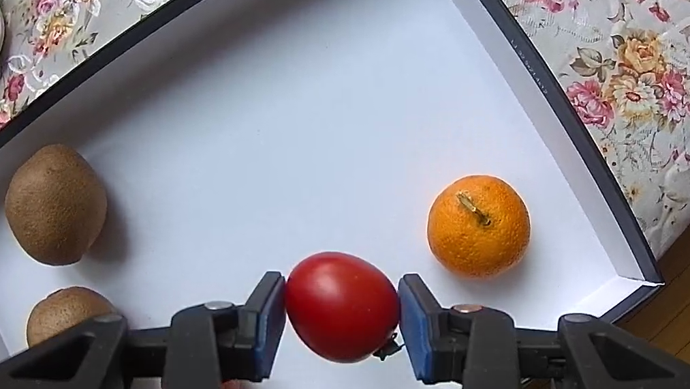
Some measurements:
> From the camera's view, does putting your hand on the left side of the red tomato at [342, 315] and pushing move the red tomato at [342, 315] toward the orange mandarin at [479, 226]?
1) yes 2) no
1) yes
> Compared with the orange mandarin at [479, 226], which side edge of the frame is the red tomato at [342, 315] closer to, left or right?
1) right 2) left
2) left
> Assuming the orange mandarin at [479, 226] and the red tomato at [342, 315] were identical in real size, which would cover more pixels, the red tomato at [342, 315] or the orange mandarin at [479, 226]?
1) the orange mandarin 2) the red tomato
2) the red tomato
